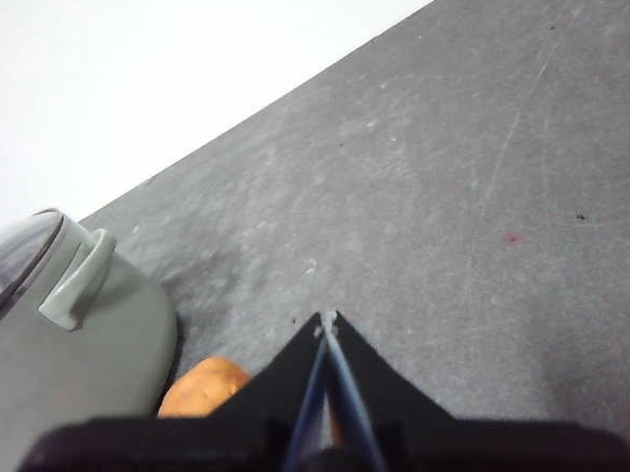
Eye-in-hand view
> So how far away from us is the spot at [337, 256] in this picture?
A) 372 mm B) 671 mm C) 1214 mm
A
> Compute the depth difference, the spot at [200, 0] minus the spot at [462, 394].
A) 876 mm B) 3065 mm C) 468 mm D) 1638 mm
C
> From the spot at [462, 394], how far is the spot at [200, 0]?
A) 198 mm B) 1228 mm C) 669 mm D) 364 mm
C
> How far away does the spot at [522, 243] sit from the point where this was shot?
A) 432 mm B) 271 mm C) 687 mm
B
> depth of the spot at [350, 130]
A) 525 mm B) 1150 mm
A
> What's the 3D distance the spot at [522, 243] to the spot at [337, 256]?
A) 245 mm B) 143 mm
B
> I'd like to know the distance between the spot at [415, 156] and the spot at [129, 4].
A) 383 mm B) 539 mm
B
